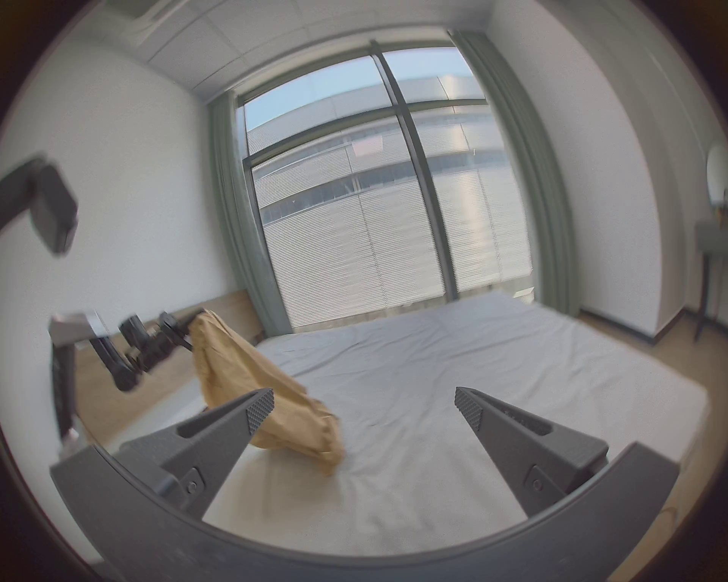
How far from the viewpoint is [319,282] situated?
1.613m

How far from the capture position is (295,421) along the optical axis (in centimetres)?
34.2

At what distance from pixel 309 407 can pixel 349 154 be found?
5.683ft

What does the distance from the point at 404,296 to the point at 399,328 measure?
0.442 metres

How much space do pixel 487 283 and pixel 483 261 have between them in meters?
0.175

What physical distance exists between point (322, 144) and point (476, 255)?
1.565 m

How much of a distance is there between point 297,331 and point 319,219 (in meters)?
0.992

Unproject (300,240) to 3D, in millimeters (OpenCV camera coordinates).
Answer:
(-534, -434, 1585)

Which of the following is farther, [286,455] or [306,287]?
[306,287]

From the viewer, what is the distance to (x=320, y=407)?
0.434 m

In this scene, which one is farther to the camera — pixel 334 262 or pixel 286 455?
pixel 334 262

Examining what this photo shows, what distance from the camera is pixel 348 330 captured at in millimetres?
1354

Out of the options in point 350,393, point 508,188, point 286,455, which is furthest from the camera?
point 508,188

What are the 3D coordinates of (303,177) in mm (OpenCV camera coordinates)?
(-517, -979, 1499)

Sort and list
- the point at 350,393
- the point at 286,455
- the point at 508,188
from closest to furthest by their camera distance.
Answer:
1. the point at 286,455
2. the point at 350,393
3. the point at 508,188

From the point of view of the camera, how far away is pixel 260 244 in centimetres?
147.9

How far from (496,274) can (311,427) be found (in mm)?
1552

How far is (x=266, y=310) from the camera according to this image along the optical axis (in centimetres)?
155.4

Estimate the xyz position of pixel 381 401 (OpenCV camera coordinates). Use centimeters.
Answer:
(5.9, 36.0, 59.3)

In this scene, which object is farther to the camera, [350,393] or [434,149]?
[434,149]

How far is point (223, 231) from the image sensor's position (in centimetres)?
144.9

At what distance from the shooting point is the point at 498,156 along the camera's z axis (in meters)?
1.162

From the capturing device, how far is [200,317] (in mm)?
331
